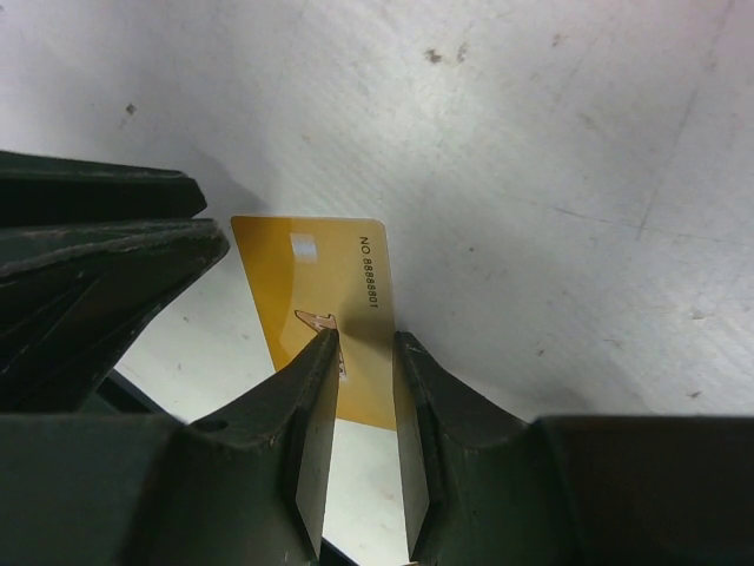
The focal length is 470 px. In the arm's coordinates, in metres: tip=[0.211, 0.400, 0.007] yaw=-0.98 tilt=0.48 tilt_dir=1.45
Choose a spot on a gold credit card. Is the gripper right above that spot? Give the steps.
Gold credit card: pixel (318, 271)
Going straight down, the gripper lands at: (370, 331)
Offset right in the picture: about -0.017 m
Offset up in the picture: about 0.019 m
Picture right, in the arm's axes = (cos(yaw), sin(yaw)) = (cos(-0.98), sin(-0.98)) = (0.557, -0.830)
Picture up, in the arm's axes = (-sin(yaw), cos(yaw)) = (0.830, 0.557)
Move = offset right * picture right + offset up * picture up = -0.017 * (0.557, -0.830) + 0.019 * (0.830, 0.557) = (0.006, 0.025) m
Goal = tip + move = (0.211, 0.400) + (0.006, 0.025) = (0.217, 0.425) m
Distance to move = sqrt(0.006^2 + 0.025^2) = 0.026 m
Lined up (within 0.02 m)? 0.026 >= 0.02, so no
